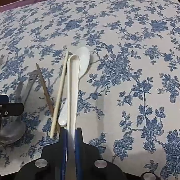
The white plastic fork at (72, 88) — depth? I need it in millimeters. Just the number. 138
Judging from the image, how far is the spoon bowl at (13, 130) from the white plastic fork at (72, 88)? I need it in millimeters. Just the number. 139
Between point (31, 37) and point (9, 131), what's closest to the camera? point (9, 131)
Depth ordering question: point (132, 162) in front of point (135, 93) relative to the camera? Yes or no? Yes.
Does the spoon bowl at (13, 130) lie beyond 500 millimetres of the camera? Yes or no? No.
Less than 420 millimetres between the lens and point (2, 168)? Yes or no? Yes.
